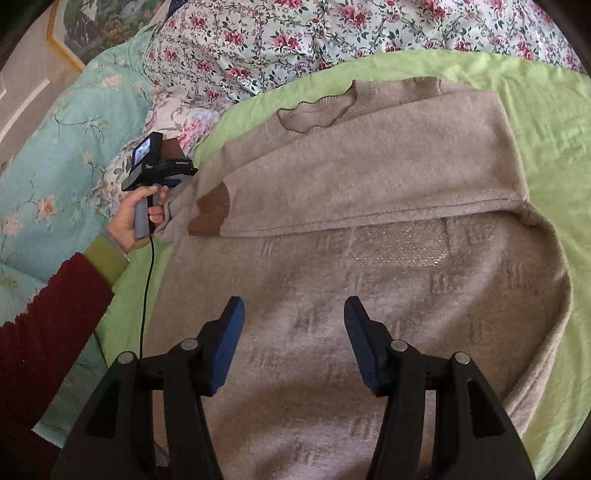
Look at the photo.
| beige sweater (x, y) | column 369, row 206 |
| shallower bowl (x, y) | not visible |
